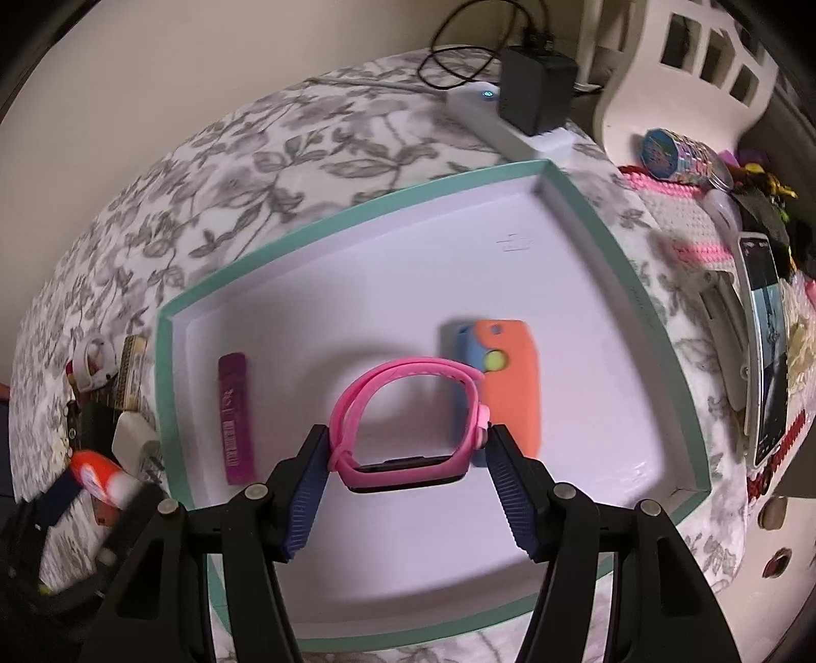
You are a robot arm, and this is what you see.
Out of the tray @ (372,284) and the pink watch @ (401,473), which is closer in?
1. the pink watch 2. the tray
1
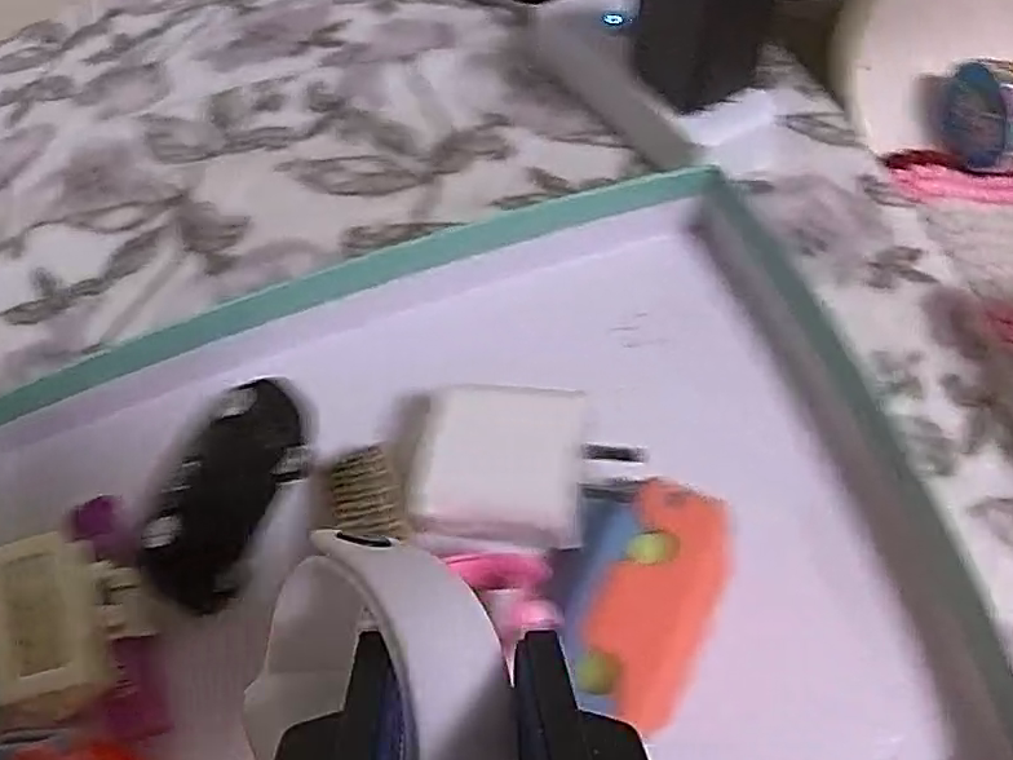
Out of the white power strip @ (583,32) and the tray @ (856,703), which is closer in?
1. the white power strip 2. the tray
2
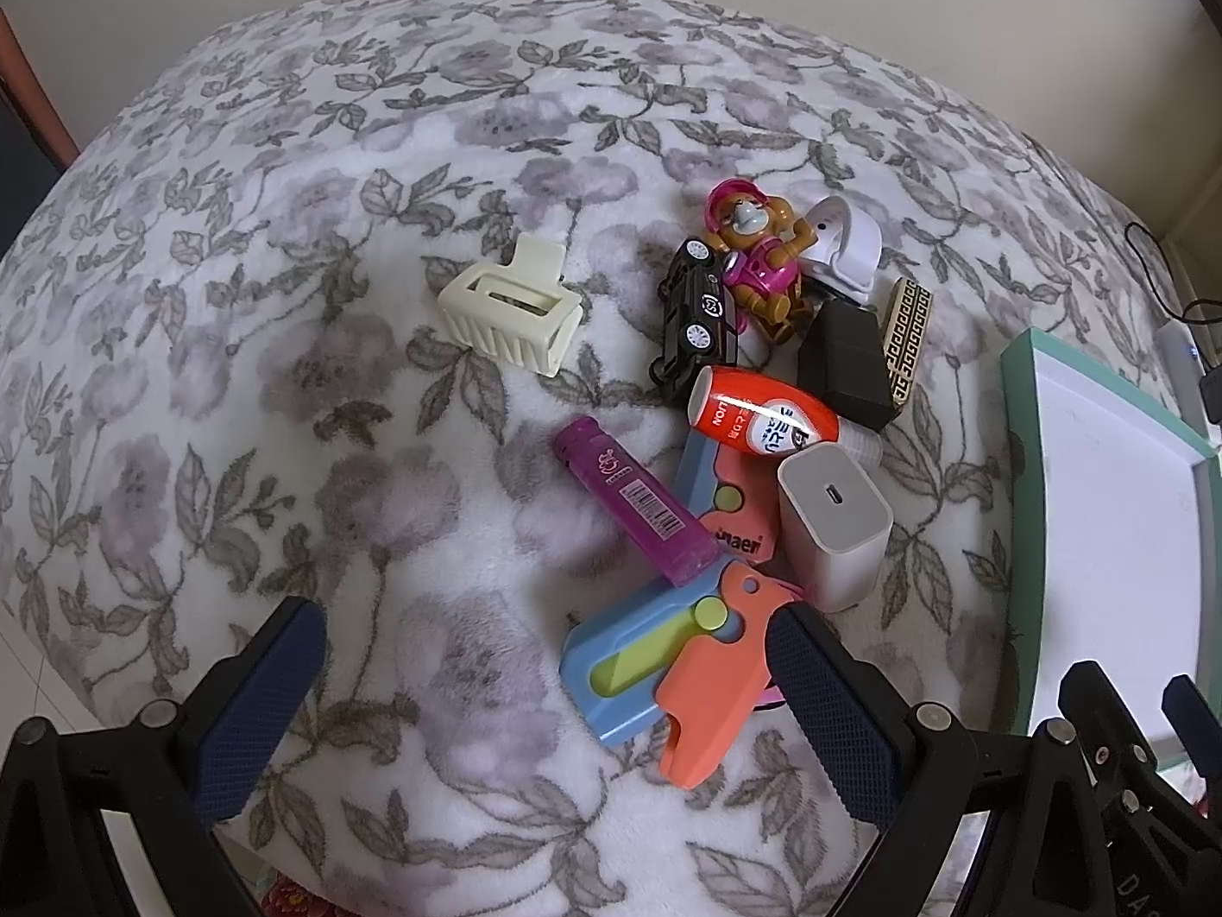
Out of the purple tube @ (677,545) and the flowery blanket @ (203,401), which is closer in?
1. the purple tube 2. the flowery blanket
1
